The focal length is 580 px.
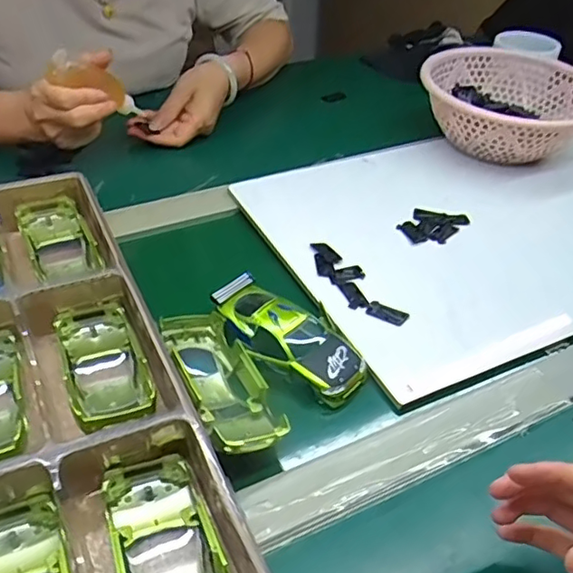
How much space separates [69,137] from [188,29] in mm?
288

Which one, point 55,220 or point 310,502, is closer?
point 310,502

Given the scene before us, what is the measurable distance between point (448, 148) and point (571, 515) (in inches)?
20.37

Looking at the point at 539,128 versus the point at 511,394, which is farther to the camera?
the point at 539,128

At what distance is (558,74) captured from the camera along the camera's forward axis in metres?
0.741

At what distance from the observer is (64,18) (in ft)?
2.337

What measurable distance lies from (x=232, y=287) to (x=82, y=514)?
0.210m

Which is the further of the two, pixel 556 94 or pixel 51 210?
pixel 556 94

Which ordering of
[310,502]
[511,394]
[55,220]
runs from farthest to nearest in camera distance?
1. [55,220]
2. [511,394]
3. [310,502]

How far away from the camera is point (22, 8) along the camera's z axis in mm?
687

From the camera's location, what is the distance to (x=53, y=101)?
57.2 centimetres

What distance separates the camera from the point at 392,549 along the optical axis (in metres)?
0.337

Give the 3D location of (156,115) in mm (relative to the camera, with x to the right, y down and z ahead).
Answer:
(-153, -198, 701)

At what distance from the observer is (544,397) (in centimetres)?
43.6

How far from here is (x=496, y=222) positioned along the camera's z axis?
78.8 centimetres

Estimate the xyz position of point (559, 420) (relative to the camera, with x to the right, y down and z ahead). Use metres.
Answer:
(0.204, 0.100, 0.427)

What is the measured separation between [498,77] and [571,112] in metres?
0.105

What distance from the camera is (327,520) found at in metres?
0.348

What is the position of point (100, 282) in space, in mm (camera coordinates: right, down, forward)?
(-140, -2, 437)

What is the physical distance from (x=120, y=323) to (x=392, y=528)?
25.0 cm

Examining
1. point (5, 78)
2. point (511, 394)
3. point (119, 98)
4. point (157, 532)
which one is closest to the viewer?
point (157, 532)

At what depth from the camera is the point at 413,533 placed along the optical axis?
0.346 meters

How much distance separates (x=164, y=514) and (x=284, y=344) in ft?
0.502
